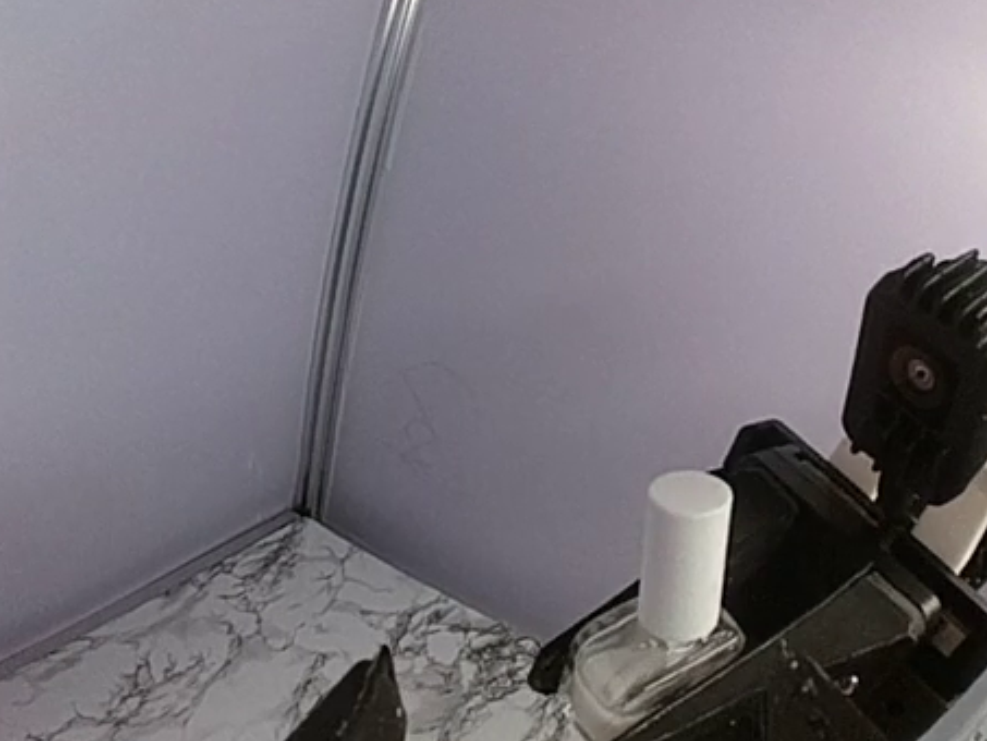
- I'm aiming for the bottle at pixel (676, 617): left or right from here?
= right
- Compute the depth of the bottle at pixel (676, 617) in camera coordinates. In metres, please.
= 0.13
